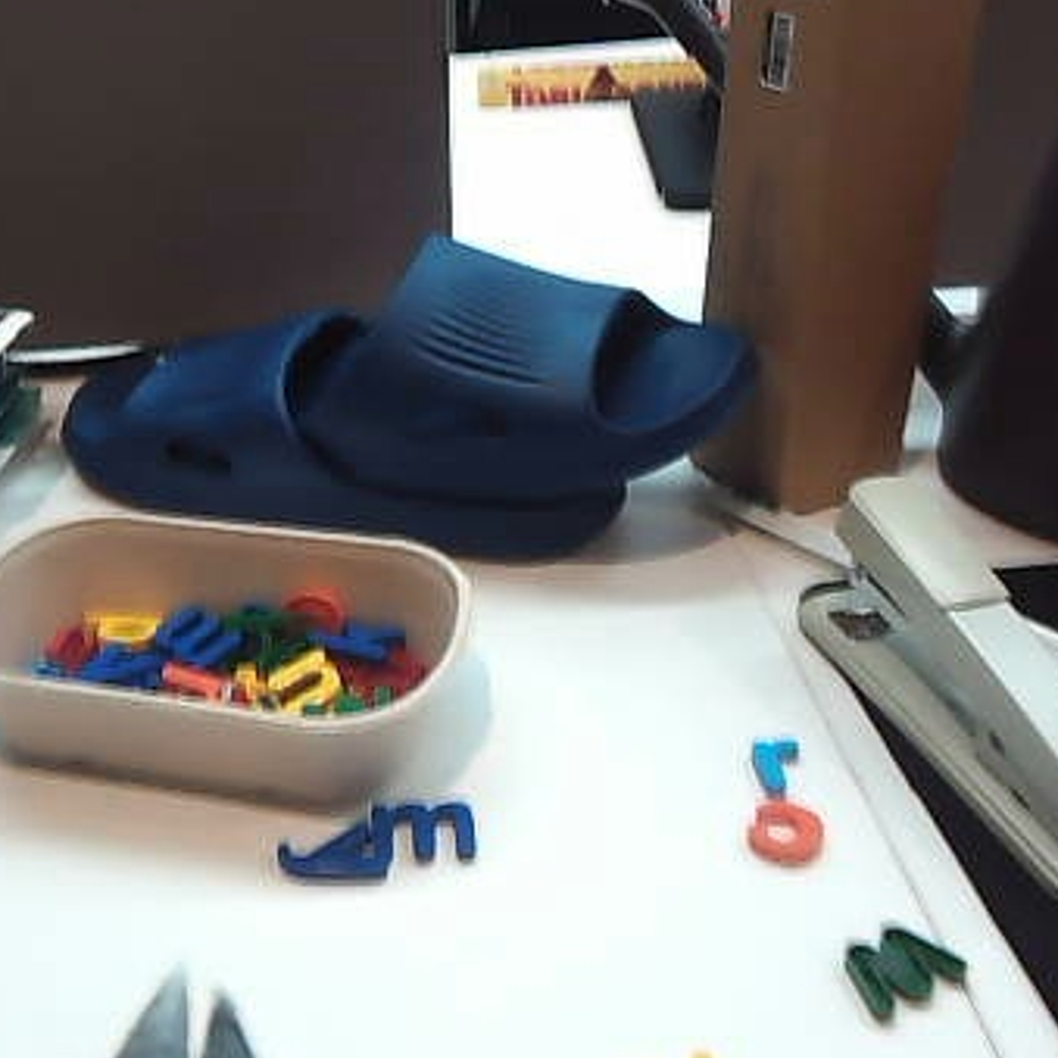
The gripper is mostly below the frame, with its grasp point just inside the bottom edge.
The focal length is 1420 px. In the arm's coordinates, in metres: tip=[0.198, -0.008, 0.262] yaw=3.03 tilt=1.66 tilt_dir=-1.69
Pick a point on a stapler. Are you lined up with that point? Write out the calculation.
Stapler: at (925, 635)
Spot straight below the gripper: below the picture
Error right in the picture ≈ 0.191 m
Error up in the picture ≈ 0.344 m
Picture right, in the arm's axes = (cos(yaw), sin(yaw)) = (cos(3.03), sin(3.03)) = (-0.994, 0.111)
Picture up, in the arm's axes = (-sin(yaw), cos(yaw)) = (-0.111, -0.994)
Move = error right × picture right + error up × picture up = 0.191 × (-0.994, 0.111) + 0.344 × (-0.111, -0.994) = (-0.228, -0.321) m
New position = tip + move = (0.198, -0.008) + (-0.228, -0.321) = (-0.030, -0.329) m
Distance to move = √((-0.228)² + (-0.321)²) = 0.394 m
Lined up (within 0.02 m)? 0.394 ≥ 0.02, so no
